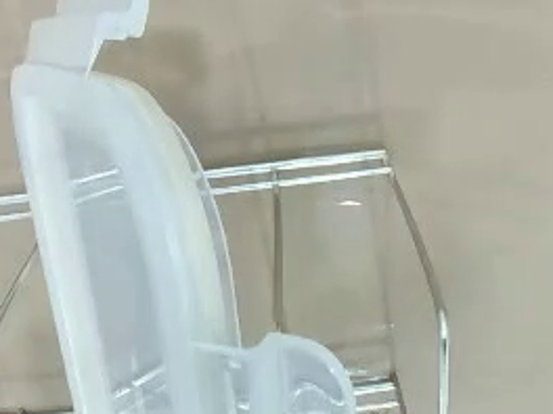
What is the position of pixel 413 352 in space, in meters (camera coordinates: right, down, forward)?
(0.053, 0.054, 0.281)

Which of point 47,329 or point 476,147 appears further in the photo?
point 47,329

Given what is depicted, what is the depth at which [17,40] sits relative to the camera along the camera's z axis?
0.787 ft

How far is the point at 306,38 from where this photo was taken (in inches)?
9.55

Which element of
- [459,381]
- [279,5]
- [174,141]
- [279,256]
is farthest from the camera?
[459,381]

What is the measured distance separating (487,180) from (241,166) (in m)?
0.09

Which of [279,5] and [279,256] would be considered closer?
[279,5]

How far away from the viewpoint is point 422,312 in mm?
276

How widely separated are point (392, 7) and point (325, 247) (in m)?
0.09

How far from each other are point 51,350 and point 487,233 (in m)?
0.17

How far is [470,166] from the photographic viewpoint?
25.8cm

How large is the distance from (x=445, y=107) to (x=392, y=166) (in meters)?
0.03

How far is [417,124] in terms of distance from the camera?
0.828 feet

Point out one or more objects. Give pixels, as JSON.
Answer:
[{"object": "wire rack", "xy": [342, 168]}, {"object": "upright clear lid", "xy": [114, 327]}]

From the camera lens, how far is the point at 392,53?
24.5cm

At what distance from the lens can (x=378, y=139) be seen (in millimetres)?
254

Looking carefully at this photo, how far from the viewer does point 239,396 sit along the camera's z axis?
106mm

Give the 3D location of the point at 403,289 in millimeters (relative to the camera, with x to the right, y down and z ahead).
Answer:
(46, 29, 272)
